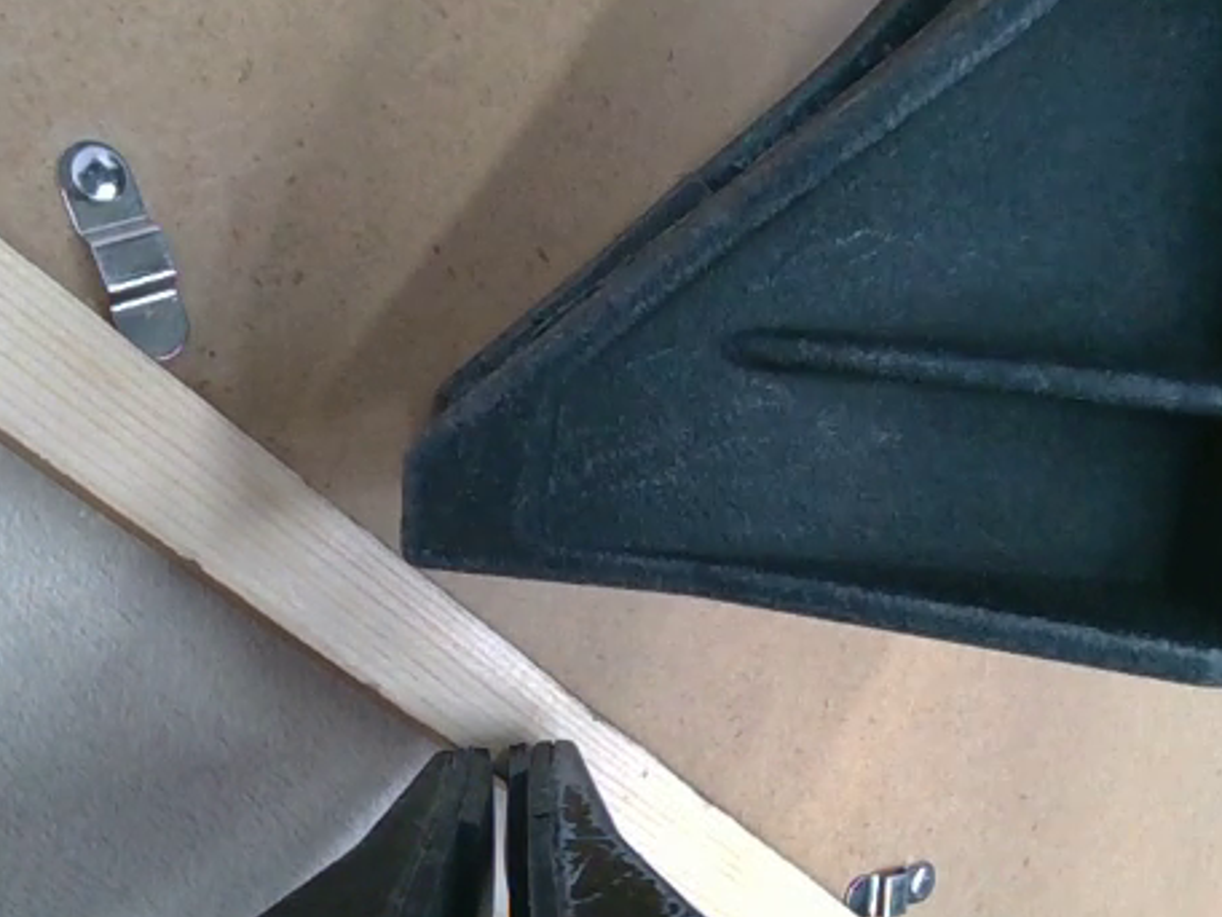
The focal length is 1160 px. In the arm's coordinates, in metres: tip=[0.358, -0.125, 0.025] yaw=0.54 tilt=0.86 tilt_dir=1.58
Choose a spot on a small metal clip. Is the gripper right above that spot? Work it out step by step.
Small metal clip: at (127, 242)
Spot straight below the gripper: (455, 744)
Error right in the image ~ -0.042 m
Error up in the image ~ 0.064 m
Image right, in the arm's axes = (cos(yaw), sin(yaw)) = (cos(0.54), sin(0.54)) = (0.858, 0.514)
Image up, in the arm's axes = (-sin(yaw), cos(yaw)) = (-0.514, 0.858)
Move = error right * image right + error up * image up = -0.042 * (0.858, 0.514) + 0.064 * (-0.514, 0.858) = (-0.069, 0.033) m
Goal = tip + move = (0.358, -0.125) + (-0.069, 0.033) = (0.289, -0.092) m
Distance to move = sqrt((-0.069)**2 + 0.033**2) = 0.076 m
Lined up (within 0.02 m)? 0.076 >= 0.02, so no
